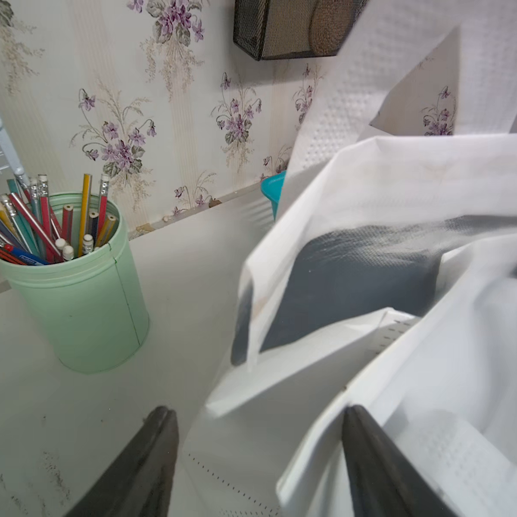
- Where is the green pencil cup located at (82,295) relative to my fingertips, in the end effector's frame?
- 15.4 cm to the left, 5.3 cm down, 14.5 cm forward
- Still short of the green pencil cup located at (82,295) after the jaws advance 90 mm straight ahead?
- yes
